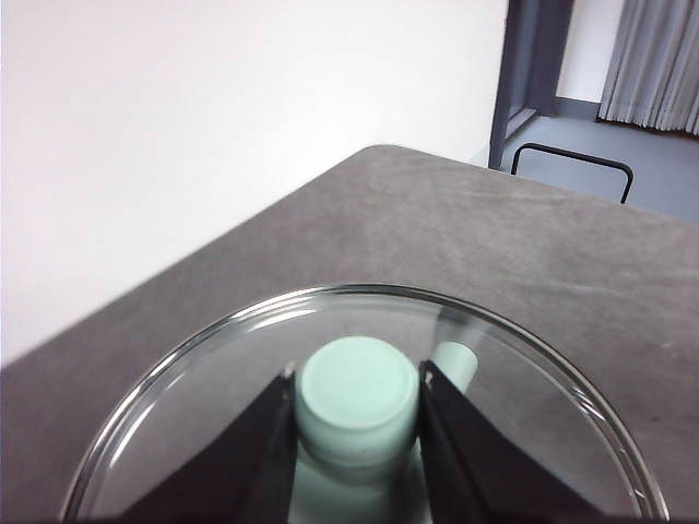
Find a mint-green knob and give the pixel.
[359, 394]

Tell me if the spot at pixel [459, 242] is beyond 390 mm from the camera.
Yep.

